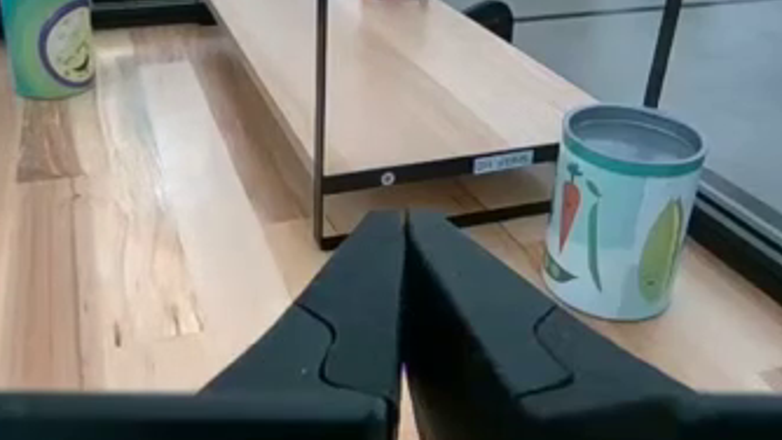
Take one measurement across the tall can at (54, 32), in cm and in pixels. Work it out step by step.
Physical span ≈ 6.1 cm
Edges: (5, 35), (89, 31)
Span in pixels = sqrt((89 - 5)^2 + (35 - 31)^2) = 84 px
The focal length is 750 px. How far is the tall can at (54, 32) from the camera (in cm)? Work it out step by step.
Distance = focal length * physical span / span in pixels = 750 * 6.1 / 84 = 54.5 cm
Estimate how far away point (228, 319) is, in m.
0.353
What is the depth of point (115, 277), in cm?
37.9
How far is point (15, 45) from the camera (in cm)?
56.2
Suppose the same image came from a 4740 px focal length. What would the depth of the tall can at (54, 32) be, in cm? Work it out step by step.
Distance = focal length * physical span / span in pixels = 4740 * 6.1 / 84 = 344.2 cm
